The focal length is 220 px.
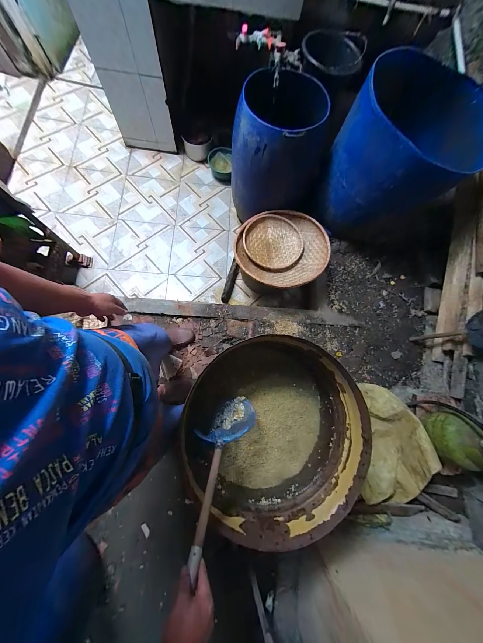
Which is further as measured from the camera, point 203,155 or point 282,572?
point 203,155

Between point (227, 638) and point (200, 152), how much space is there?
9.801 feet

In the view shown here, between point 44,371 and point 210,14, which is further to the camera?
point 210,14

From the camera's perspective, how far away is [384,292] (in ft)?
4.842

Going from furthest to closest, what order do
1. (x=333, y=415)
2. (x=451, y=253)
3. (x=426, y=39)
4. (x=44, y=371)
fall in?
(x=426, y=39)
(x=451, y=253)
(x=333, y=415)
(x=44, y=371)

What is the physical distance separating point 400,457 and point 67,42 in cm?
348.4

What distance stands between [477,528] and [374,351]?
93.2cm

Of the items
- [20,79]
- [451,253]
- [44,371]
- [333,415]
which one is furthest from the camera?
[20,79]

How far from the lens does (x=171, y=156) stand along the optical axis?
177.7cm

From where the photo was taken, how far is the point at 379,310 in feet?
4.717

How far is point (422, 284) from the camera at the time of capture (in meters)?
1.463

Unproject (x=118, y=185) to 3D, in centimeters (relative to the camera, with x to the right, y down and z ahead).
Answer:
(-92.1, -102.1, 167.4)

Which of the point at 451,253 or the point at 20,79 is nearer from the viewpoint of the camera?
the point at 451,253

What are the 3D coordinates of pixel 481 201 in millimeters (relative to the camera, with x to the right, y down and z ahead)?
(1234, -619, 1145)

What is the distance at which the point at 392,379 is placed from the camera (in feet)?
4.396

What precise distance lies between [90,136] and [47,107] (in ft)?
1.143

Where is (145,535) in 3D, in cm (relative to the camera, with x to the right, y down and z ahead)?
(-47.0, 104.3, 108.6)

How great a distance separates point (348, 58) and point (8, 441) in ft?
5.879

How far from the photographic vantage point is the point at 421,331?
141.2 centimetres

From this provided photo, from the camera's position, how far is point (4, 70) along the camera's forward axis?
1619 mm

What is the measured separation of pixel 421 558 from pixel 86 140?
323.9 cm

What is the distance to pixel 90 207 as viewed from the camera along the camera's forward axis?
1.593 metres

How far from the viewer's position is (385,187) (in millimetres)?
1081
